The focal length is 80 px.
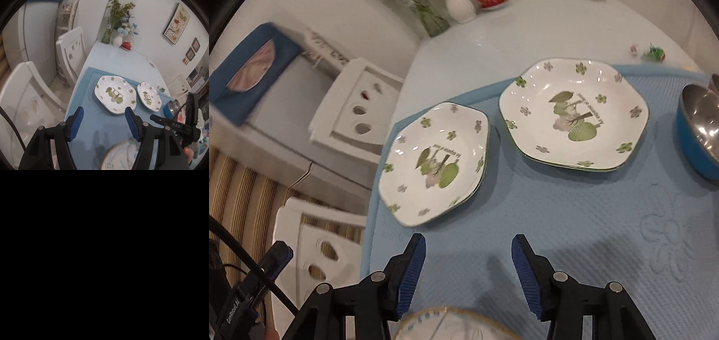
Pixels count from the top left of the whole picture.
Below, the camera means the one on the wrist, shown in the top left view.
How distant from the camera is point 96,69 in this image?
0.411m

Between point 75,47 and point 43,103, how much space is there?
0.383 meters

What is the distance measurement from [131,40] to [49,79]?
123.8 centimetres

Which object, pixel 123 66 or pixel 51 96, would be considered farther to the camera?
pixel 123 66

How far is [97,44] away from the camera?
66.7cm

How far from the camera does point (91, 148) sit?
0.637ft

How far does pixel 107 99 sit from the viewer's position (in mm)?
318

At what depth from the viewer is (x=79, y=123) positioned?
0.307 ft

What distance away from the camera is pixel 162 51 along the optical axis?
0.783m

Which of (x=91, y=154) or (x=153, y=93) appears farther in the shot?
(x=153, y=93)

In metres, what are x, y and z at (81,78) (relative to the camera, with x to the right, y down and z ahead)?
(-0.104, -0.042, 0.363)

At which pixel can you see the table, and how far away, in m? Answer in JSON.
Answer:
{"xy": [117, 59], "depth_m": 0.592}

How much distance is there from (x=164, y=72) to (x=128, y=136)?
1.271 m

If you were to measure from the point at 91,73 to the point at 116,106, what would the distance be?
0.200 m

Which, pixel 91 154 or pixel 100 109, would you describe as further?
pixel 100 109

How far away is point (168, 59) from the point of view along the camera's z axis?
0.836 metres

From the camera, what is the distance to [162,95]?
0.475 meters

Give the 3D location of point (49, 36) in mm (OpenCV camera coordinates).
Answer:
(-612, -573, 617)
